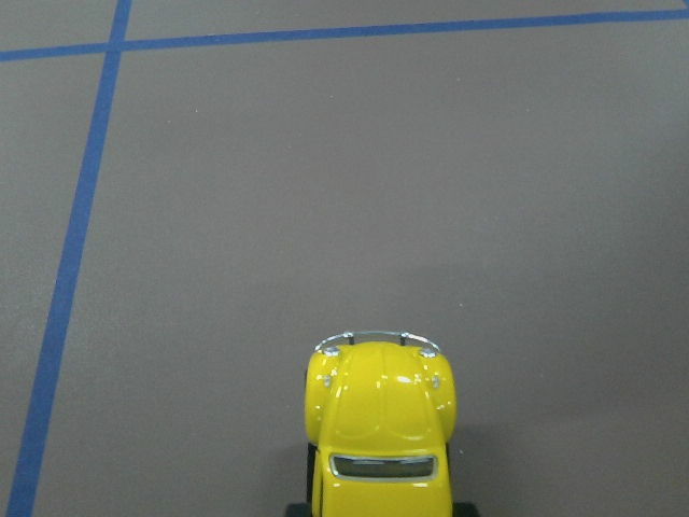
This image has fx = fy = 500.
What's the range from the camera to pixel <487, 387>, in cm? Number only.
19.4
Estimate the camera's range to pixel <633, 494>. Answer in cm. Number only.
17.6
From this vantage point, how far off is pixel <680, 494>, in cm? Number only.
17.6
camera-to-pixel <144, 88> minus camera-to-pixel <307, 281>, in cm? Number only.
5.5
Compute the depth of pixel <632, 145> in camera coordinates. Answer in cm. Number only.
25.3
